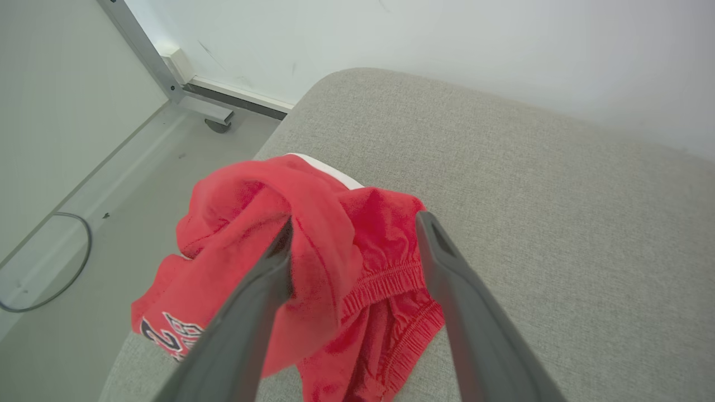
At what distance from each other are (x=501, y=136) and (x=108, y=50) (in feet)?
2.964

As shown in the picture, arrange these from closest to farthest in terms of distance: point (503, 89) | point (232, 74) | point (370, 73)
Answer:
point (370, 73), point (503, 89), point (232, 74)

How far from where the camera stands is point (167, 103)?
2.785 ft

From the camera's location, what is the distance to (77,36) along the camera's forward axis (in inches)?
22.05

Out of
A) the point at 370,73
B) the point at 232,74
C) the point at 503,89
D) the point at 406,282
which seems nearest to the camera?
the point at 406,282

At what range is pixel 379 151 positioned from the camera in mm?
303

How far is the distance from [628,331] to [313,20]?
62.4 centimetres

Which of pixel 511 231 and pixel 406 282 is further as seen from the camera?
pixel 511 231

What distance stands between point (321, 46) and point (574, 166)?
49.0 cm

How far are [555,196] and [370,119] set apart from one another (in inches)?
8.55

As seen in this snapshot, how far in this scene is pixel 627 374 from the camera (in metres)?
0.191

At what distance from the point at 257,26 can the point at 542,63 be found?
54.8 cm

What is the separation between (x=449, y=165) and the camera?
0.288 m

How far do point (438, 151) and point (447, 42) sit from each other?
26.9 centimetres

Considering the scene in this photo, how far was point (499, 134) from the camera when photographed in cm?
31.8

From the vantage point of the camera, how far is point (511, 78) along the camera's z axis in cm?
45.0

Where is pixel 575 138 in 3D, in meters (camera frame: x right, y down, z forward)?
(0.262, -0.092, 0.321)

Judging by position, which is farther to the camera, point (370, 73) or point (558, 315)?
point (370, 73)

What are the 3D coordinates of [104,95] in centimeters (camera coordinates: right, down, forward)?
(-65.3, -30.7, 66.1)

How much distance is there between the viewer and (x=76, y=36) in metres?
0.558

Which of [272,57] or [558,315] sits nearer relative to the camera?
[558,315]

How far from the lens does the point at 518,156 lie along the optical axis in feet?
0.981

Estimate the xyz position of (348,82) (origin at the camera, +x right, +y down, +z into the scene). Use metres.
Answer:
(-0.014, -0.186, 0.380)
